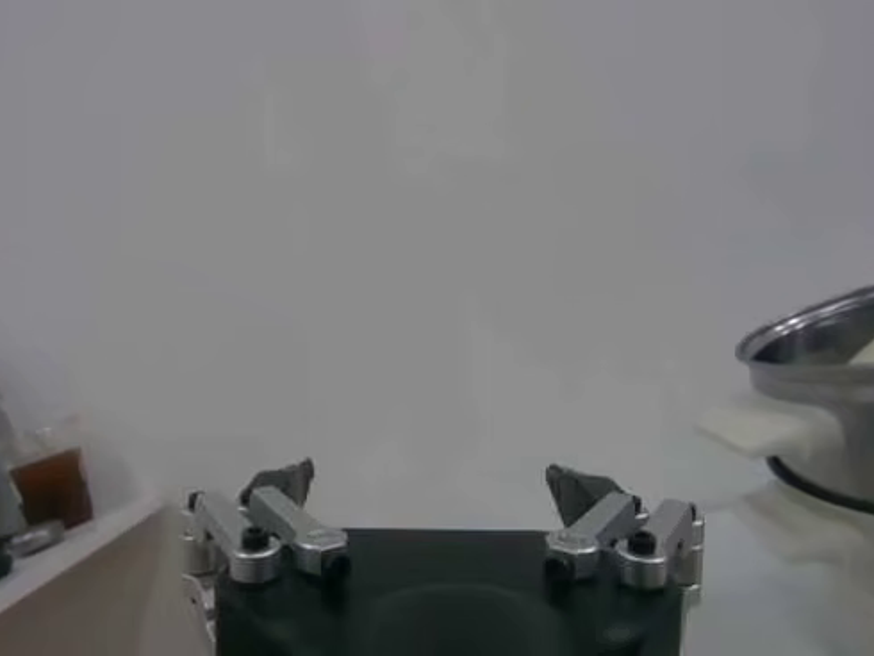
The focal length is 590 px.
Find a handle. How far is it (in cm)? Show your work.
Pixel: (766, 426)
Edge pixels: (705, 415), (841, 445)
Size in the image = √((841 - 705)² + (445 - 415)²) = 139 px
Physical size ≈ 7.2 cm
Depth = focal length × physical size / size in the image = 590 × 7.2 / 139 = 30.6 cm
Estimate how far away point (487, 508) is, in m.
0.67
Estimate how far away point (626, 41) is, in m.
0.63
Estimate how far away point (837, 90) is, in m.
0.61
